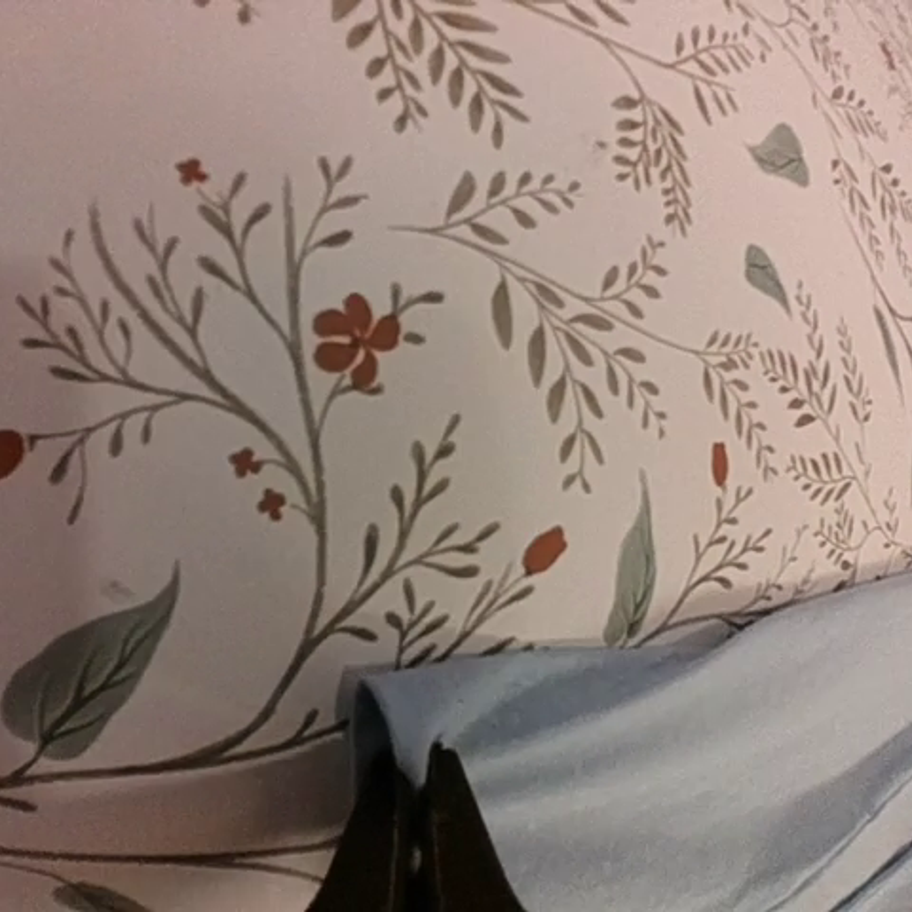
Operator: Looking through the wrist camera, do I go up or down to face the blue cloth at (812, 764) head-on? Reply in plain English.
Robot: For pointing at the blue cloth at (812, 764), the required shift in the wrist image is down.
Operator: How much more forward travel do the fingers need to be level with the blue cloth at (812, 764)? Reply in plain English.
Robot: Along the gripper's pointing direction, the blue cloth at (812, 764) lies ahead of the fingertips by 0.044 meters.
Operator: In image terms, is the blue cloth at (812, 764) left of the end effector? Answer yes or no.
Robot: no
